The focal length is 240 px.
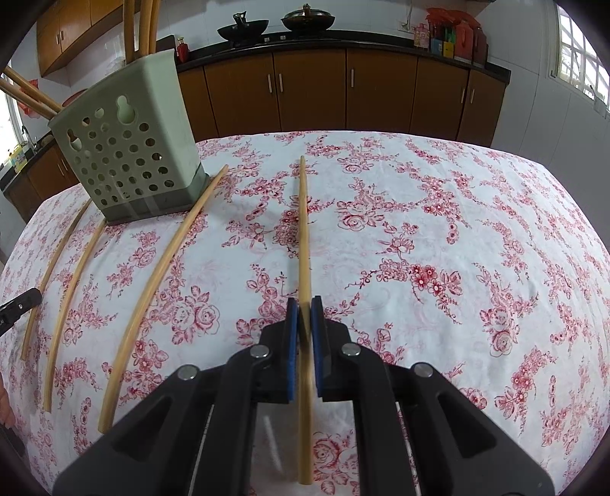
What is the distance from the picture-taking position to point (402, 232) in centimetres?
16.4

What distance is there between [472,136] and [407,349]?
68.71 inches

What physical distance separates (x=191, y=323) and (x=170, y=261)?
57 millimetres

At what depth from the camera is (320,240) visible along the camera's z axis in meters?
0.162

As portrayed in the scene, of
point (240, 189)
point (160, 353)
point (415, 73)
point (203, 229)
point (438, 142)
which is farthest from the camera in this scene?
point (415, 73)

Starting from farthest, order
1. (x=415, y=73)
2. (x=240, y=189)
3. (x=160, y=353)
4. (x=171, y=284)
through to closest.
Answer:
(x=415, y=73)
(x=240, y=189)
(x=171, y=284)
(x=160, y=353)

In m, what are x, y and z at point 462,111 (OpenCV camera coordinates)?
(1.012, -0.876, 1.045)

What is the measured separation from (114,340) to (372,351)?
0.162m

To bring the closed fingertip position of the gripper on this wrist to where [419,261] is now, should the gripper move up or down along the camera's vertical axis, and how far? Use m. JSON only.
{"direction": "up", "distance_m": 0.028}

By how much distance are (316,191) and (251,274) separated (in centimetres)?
9.6

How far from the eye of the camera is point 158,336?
11.8 cm

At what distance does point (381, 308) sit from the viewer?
0.415 ft

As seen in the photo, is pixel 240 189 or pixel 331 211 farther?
pixel 240 189

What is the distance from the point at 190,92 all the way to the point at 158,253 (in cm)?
128.2

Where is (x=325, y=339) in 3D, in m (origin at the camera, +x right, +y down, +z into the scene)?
(0.008, 0.035, 0.086)

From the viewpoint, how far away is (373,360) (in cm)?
7.2

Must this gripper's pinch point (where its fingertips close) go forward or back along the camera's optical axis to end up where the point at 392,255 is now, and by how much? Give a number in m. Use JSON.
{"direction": "forward", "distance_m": 0.022}

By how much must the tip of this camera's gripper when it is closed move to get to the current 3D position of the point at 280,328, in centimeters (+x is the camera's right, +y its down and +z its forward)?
(-1.1, -0.3, -3.4)

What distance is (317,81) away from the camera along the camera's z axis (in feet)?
3.272

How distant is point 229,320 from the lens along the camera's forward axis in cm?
12.6

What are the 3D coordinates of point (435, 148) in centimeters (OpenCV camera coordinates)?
(17.9, -13.6, 26.1)

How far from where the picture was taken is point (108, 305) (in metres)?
0.130

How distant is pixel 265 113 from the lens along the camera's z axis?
44.41 inches

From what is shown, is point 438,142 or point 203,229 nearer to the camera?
point 203,229

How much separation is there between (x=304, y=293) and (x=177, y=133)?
0.159m

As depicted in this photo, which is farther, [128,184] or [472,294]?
[128,184]

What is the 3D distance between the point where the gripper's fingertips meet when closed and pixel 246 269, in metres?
0.049
